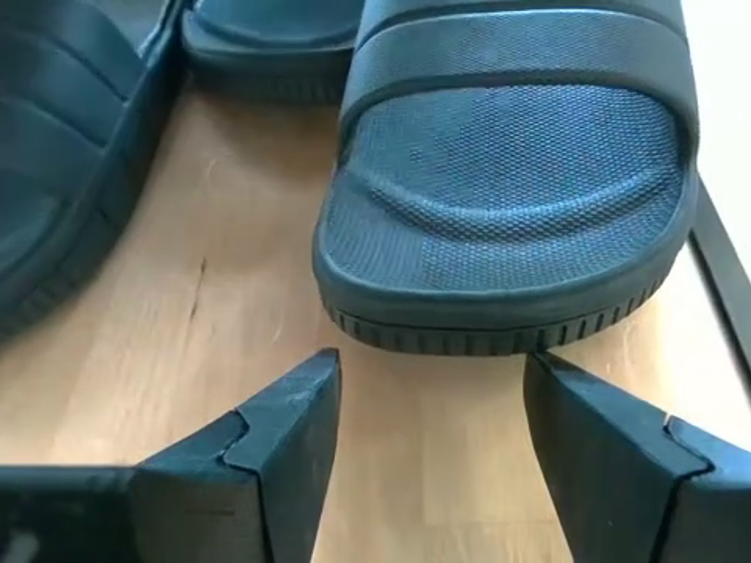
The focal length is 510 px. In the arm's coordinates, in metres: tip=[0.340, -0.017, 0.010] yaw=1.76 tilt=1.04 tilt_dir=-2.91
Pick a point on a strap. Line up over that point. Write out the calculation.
Strap: at (598, 47)
Where the gripper would land: (437, 422)
Offset right in the picture: about 0.038 m
Offset up in the picture: about 0.052 m
Picture right, in the arm's axes = (cos(yaw), sin(yaw)) = (cos(1.76), sin(1.76)) = (-0.188, 0.982)
Picture up, in the arm's axes = (-sin(yaw), cos(yaw)) = (-0.982, -0.188)
Move = offset right * picture right + offset up * picture up = 0.038 * (-0.188, 0.982) + 0.052 * (-0.982, -0.188) = (-0.058, 0.028) m
Goal = tip + move = (0.340, -0.017) + (-0.058, 0.028) = (0.282, 0.011) m
Length of the move = sqrt((-0.058)^2 + 0.028^2) = 0.064 m
Already lined up (within 0.02 m)? 0.064 >= 0.02, so no
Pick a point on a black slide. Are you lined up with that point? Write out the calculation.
Black slide: at (32, 85)
Where the gripper would land: (437, 422)
Offset right in the picture: about -0.117 m
Offset up in the picture: about 0.090 m
Picture right, in the arm's axes = (cos(yaw), sin(yaw)) = (cos(1.76), sin(1.76)) = (-0.188, 0.982)
Picture up, in the arm's axes = (-sin(yaw), cos(yaw)) = (-0.982, -0.188)
Move = offset right * picture right + offset up * picture up = -0.117 * (-0.188, 0.982) + 0.090 * (-0.982, -0.188) = (-0.066, -0.132) m
Goal = tip + move = (0.340, -0.017) + (-0.066, -0.132) = (0.274, -0.149) m
Length of the move = sqrt((-0.066)^2 + (-0.132)^2) = 0.148 m
Lined up (within 0.02 m)? 0.148 >= 0.02, so no
